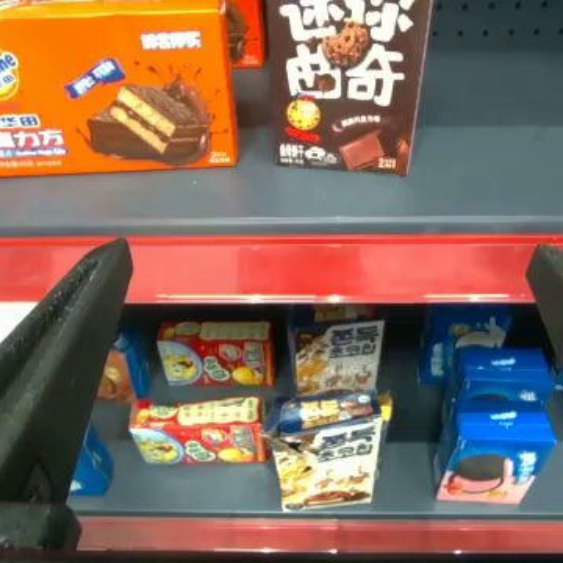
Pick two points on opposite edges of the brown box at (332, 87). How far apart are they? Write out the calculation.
Actual span ≈ 8.7 cm
Endpoints: (274, 87), (419, 87)
Span in pixels = 419 - 274 = 145 px
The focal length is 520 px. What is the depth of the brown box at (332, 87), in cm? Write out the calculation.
Distance = focal length * actual span / span in pixels = 520 * 8.7 / 145 = 31.2 cm
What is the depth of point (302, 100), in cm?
32.0
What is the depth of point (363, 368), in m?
0.615
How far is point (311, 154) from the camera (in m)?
0.343
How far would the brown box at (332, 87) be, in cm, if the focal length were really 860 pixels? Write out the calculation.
Distance = focal length * actual span / span in pixels = 860 * 8.7 / 145 = 51.6 cm
